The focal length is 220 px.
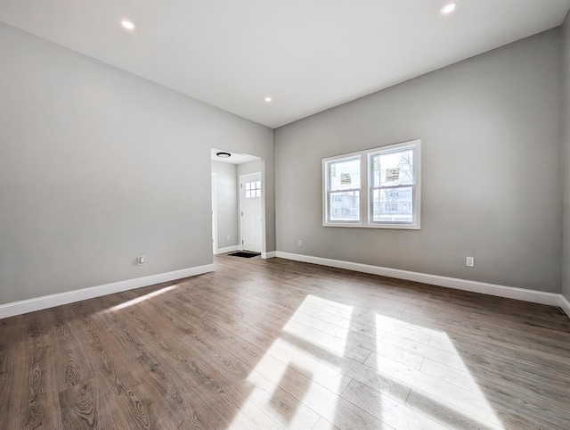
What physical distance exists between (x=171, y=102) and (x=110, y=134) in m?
1.09

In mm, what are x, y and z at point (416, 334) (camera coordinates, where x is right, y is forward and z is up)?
(1194, 2035, -1089)

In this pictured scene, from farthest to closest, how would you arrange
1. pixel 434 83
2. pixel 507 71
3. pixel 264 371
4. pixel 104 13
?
pixel 434 83 → pixel 507 71 → pixel 104 13 → pixel 264 371

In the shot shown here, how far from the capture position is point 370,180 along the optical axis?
401 cm

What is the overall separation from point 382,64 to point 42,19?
3998mm

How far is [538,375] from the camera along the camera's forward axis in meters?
1.52

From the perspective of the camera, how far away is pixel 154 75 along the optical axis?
3336mm

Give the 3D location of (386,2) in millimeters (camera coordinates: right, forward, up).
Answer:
(995, 2184, 2072)

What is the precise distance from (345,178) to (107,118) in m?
3.93

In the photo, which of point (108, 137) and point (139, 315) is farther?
point (108, 137)

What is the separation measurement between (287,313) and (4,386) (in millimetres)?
2109

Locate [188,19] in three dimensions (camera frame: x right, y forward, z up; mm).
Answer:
(-1016, 2354, 2055)

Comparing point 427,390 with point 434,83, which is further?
point 434,83

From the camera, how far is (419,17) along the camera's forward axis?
2.36 metres

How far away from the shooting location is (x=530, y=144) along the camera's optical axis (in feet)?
8.79

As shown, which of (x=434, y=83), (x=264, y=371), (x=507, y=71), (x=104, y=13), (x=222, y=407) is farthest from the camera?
(x=434, y=83)

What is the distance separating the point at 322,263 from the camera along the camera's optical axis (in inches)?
185

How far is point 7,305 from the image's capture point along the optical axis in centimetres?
244

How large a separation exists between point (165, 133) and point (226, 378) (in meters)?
3.59

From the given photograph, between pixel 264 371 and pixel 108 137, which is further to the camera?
pixel 108 137

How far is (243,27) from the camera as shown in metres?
2.46

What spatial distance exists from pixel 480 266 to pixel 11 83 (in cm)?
605

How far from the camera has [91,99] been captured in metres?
2.96
